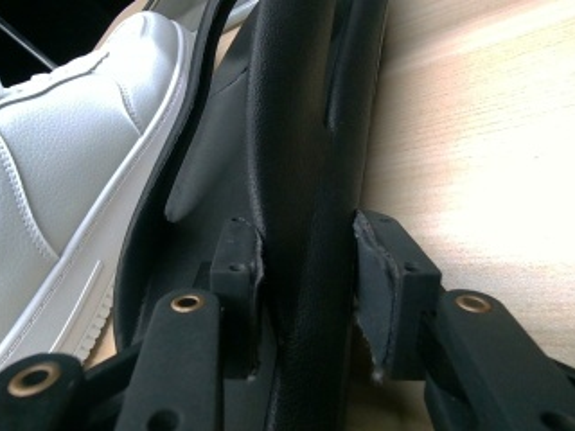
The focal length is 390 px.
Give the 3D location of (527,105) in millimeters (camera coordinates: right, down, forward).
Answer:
(78, -36, 129)

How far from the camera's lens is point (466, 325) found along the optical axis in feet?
0.210

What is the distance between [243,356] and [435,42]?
0.155 meters

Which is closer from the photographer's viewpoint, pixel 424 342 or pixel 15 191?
pixel 424 342

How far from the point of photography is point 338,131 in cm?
11.4

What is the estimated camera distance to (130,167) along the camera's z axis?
0.689 feet

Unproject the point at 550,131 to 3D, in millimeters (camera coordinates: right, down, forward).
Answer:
(79, -25, 120)

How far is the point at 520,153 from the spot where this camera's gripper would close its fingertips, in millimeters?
72

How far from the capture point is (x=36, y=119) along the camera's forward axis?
0.183 m

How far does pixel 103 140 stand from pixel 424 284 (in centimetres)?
18.5

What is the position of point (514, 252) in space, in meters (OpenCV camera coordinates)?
(0.062, 0.010, 0.108)

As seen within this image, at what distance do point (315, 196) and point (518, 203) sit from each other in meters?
0.062

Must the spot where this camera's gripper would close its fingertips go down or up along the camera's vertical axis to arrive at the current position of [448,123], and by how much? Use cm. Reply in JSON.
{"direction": "up", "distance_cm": 4.2}

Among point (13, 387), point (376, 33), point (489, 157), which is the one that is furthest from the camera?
point (376, 33)

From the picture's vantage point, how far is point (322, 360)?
0.080 m

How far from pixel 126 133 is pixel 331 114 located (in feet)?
0.455

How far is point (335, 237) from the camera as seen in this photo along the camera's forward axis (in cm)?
9.5

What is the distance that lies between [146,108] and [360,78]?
14.0 centimetres

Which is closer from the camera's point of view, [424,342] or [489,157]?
[424,342]

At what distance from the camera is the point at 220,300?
7.4cm

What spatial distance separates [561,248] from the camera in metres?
0.102

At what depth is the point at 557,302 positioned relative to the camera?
96 millimetres

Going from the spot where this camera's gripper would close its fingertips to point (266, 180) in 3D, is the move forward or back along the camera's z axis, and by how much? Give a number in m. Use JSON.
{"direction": "back", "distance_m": 0.023}

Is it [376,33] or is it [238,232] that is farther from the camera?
[376,33]

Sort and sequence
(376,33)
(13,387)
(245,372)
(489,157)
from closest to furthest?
(13,387)
(245,372)
(489,157)
(376,33)

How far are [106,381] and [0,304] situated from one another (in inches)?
5.18

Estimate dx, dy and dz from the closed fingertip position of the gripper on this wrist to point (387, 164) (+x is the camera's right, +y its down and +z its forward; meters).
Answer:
(0.033, -0.028, 0.036)
